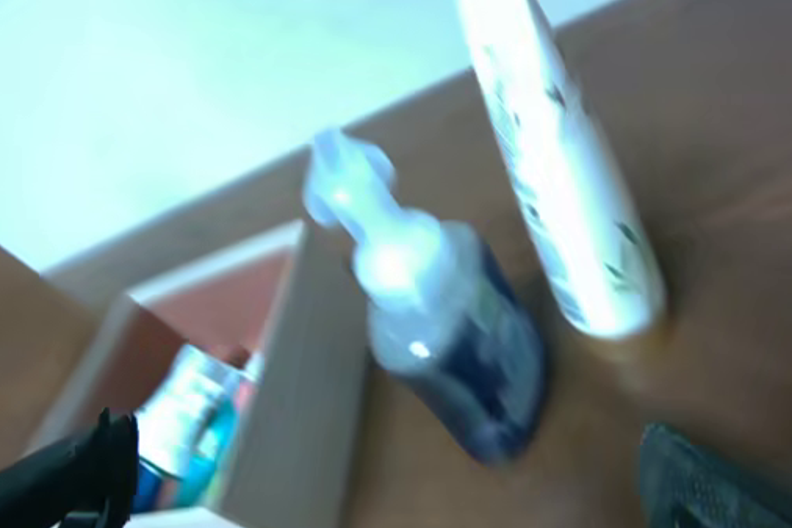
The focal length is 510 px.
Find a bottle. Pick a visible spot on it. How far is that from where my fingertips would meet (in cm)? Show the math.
Where the fingertips would meet: at (384, 460), depth ~ 9.5 cm
Bottle: at (454, 337), depth ~ 20.5 cm
Ahead = object depth - fingertip depth = 20.5 - 9.5 = 11.0 cm
Right of the fingertips ~ 2.8 cm
Down from the fingertips ~ -0.9 cm
Distance = sqrt(ahead**2 + right**2 + down**2) = sqrt(11.0**2 + 2.8**2 + (-0.9)**2) = 11.4 cm
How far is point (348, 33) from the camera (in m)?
0.586
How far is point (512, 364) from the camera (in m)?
0.235
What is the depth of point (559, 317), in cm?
29.2
